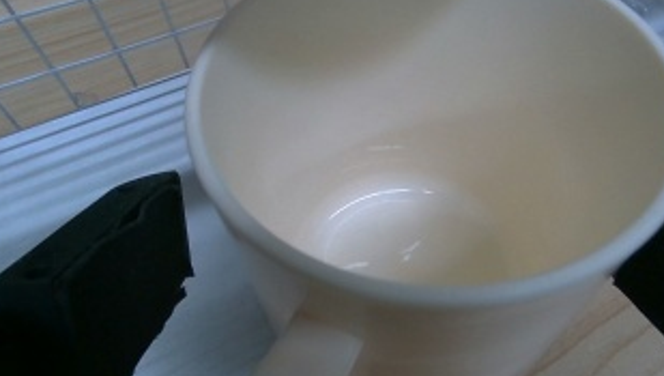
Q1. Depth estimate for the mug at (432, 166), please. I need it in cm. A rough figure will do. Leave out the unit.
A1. 15

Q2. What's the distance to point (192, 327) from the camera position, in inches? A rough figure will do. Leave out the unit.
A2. 6

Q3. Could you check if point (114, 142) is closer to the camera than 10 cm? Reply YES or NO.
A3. NO

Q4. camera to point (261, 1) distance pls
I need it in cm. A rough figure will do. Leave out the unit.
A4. 9

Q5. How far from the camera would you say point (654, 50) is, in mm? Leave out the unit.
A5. 77

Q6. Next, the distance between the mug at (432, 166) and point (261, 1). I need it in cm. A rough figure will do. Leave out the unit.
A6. 8

